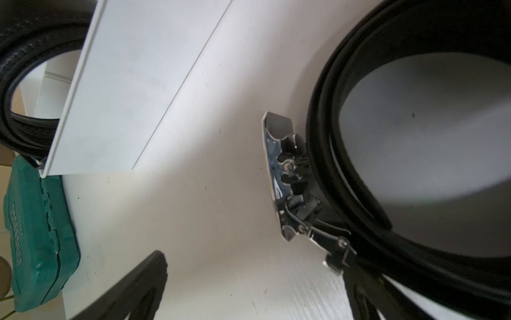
How far should the hand move laterally to line up with the green tool case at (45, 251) (cm)? Answer in a sentence.

The horizontal offset in the image from the tool tip to the green tool case is 33.2 centimeters to the left.

How far is the green tool case in front of your fingers, counting only the direction they point (cm)? Answer in a sentence.

Depth-wise, along the approach, the green tool case lies in front of the fingers by 12.8 centimeters.

